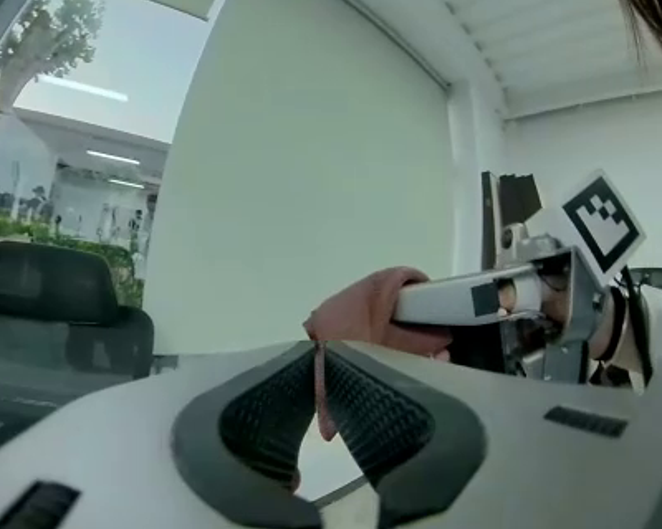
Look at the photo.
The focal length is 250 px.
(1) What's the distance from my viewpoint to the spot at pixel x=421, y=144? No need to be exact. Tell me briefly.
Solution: The z-distance from the camera to the spot at pixel x=421, y=144 is 140 cm.
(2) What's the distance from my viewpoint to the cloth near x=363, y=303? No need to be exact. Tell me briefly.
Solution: The z-distance from the camera to the cloth near x=363, y=303 is 17 cm.
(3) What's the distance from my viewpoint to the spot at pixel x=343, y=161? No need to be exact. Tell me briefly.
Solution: The z-distance from the camera to the spot at pixel x=343, y=161 is 103 cm.
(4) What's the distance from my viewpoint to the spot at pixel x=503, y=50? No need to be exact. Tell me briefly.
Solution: The z-distance from the camera to the spot at pixel x=503, y=50 is 141 cm.
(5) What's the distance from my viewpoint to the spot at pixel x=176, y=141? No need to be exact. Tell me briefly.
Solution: The z-distance from the camera to the spot at pixel x=176, y=141 is 63 cm.
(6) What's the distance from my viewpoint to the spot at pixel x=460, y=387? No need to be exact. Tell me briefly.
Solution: The z-distance from the camera to the spot at pixel x=460, y=387 is 7 cm.
